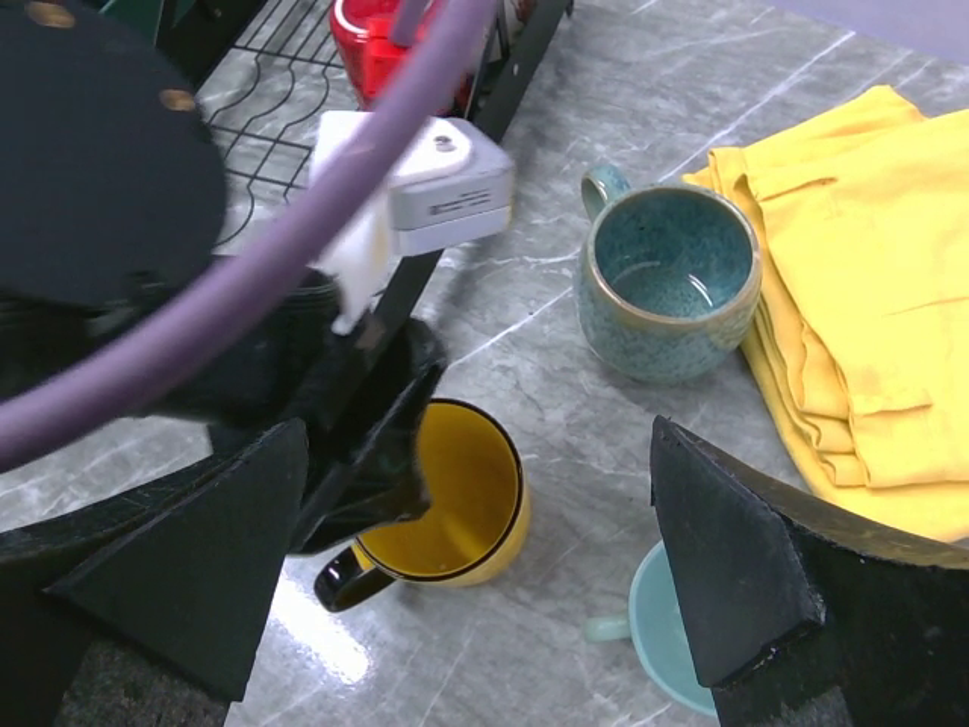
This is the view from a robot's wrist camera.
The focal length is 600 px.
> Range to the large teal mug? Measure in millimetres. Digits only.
394
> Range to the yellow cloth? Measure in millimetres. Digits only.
372
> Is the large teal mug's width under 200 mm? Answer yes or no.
Yes
